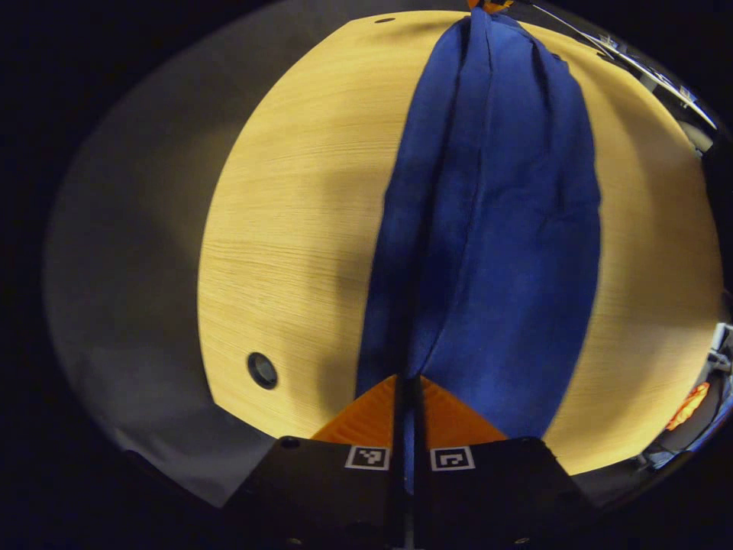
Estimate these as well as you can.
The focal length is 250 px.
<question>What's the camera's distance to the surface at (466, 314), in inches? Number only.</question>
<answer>6.6</answer>
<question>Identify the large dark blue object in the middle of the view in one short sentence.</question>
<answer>It is a piece of blue fabric, possibly a garment.</answer>
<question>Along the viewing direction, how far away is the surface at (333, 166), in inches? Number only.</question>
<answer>9.4</answer>
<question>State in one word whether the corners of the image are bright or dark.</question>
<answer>Dark</answer>
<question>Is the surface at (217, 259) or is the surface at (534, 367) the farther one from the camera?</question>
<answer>surface at (217, 259)</answer>
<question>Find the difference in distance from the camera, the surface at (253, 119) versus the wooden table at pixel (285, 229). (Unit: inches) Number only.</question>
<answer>1.8</answer>
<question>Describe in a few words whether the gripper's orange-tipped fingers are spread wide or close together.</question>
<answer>Close together</answer>
